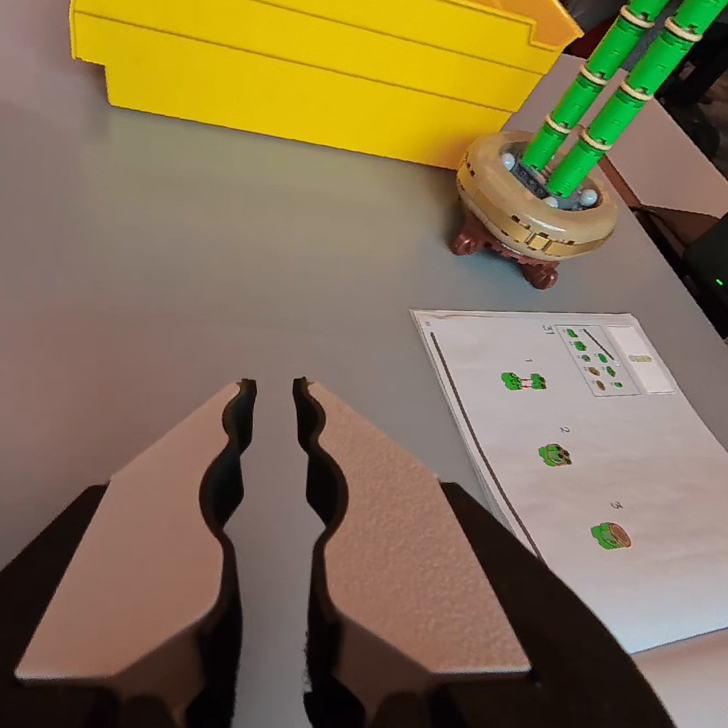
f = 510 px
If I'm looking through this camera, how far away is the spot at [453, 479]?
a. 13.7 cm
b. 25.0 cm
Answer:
b
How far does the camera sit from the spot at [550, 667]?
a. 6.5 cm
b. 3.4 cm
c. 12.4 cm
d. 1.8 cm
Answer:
a
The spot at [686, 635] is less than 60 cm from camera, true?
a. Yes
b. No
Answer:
a
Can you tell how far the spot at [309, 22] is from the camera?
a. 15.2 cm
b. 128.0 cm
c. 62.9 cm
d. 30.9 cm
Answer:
d
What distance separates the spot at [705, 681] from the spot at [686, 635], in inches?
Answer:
0.8 in
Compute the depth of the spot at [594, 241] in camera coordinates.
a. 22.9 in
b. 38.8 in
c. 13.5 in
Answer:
c
